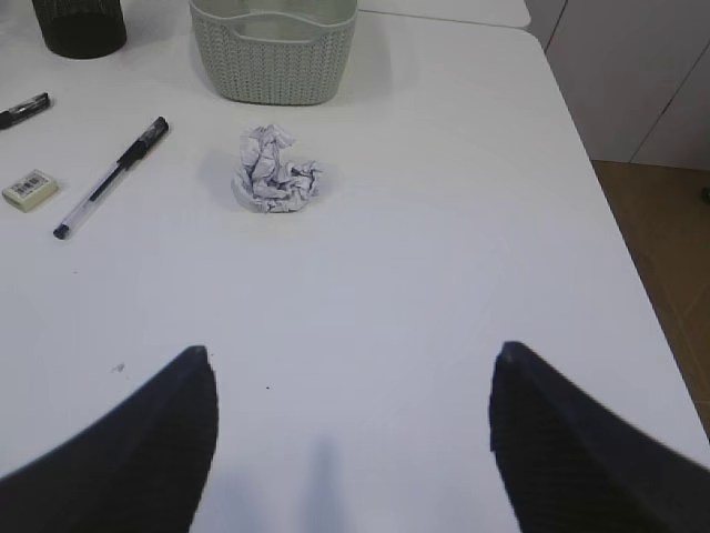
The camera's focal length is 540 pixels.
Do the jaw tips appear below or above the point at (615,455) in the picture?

Above.

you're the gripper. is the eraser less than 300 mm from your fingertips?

No.

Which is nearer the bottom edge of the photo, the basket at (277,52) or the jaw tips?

The jaw tips.

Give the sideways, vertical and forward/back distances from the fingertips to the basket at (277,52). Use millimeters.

57 mm to the left, 28 mm up and 410 mm forward.

